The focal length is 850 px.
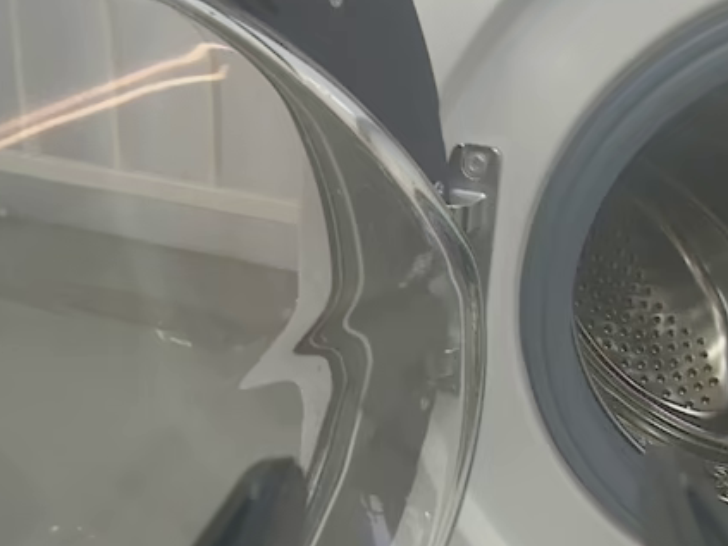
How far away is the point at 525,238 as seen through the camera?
0.433 metres

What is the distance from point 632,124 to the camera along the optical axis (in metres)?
0.396

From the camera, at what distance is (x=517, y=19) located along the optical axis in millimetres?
399

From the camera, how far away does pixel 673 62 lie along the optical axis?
0.380 metres

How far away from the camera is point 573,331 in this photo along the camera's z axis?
455 mm

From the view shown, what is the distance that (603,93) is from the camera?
399mm

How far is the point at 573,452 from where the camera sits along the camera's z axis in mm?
467

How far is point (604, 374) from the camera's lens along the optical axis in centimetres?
46.7

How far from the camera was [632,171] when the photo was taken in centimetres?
41.0
